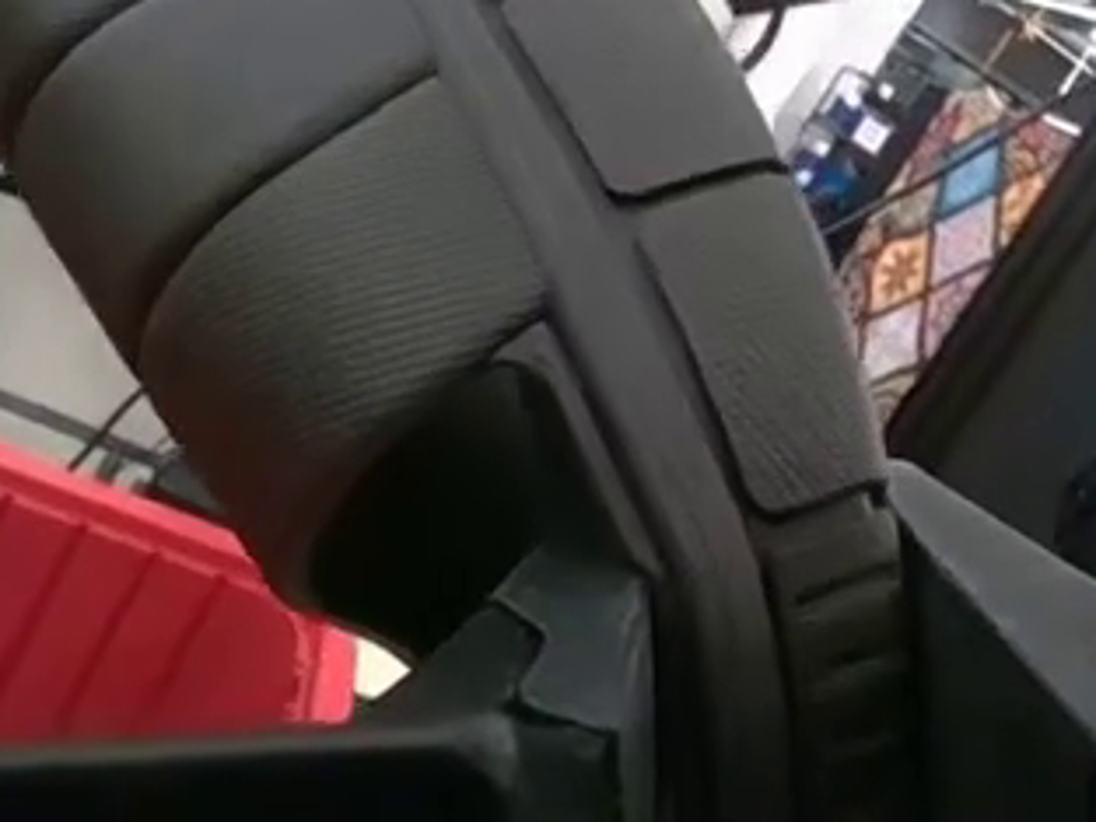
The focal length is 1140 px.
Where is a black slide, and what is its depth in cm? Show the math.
Pixel: (337, 68)
Edges: (228, 517), (782, 168)
Size in pixels = sqrt((782 - 228)^2 + (517 - 168)^2) = 655 px
True size: about 5.7 cm
Depth = focal length * true size / size in pixels = 1140 * 5.7 / 655 = 9.9 cm
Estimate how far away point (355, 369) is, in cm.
9.0
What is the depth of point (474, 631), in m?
0.07
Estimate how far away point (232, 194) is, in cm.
9.3
